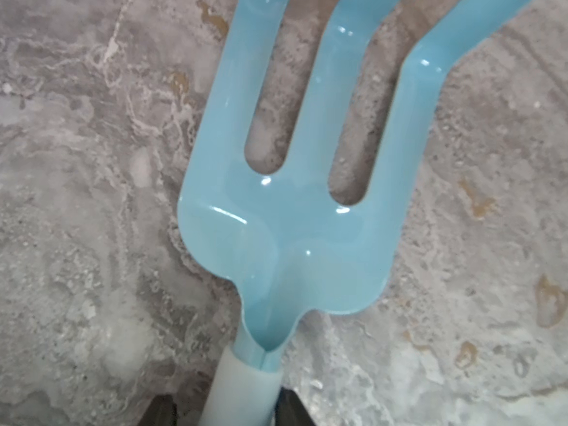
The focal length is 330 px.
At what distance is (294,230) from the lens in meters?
0.090

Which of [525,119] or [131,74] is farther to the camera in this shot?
[525,119]

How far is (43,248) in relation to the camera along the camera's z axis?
0.081 m

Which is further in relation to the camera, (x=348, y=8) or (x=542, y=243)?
(x=542, y=243)

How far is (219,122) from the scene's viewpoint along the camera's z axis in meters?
0.087

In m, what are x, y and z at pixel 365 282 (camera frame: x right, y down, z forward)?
(0.022, 0.018, 0.097)

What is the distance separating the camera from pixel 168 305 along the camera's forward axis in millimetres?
91

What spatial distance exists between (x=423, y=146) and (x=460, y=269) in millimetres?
39

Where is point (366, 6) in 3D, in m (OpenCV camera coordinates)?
(0.022, -0.055, 0.101)

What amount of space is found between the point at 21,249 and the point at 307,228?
0.079 meters

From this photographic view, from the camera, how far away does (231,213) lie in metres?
0.084

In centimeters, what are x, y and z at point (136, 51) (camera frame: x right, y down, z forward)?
(-4.1, -4.2, 8.7)

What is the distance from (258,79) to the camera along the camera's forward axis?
0.301 feet

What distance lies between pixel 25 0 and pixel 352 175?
0.103 m

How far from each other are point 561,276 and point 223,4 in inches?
5.34

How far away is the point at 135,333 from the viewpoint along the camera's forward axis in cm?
8.8

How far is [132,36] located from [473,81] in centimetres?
10.4

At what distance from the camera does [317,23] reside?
10.0 centimetres

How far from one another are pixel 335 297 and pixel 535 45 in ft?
0.323

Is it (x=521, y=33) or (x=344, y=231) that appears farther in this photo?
(x=521, y=33)

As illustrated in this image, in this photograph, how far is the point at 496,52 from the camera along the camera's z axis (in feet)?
0.381
